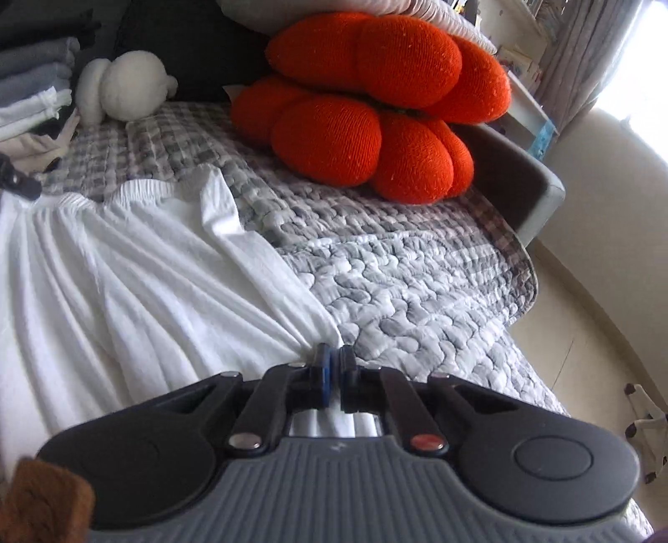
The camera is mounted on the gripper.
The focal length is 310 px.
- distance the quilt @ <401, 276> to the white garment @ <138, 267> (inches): 7.6
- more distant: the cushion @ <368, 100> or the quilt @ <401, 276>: cushion
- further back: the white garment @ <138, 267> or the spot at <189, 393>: white garment @ <138, 267>
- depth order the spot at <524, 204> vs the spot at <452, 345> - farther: spot at <524, 204>
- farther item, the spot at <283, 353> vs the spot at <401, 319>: spot at <401, 319>
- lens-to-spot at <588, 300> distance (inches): 55.1
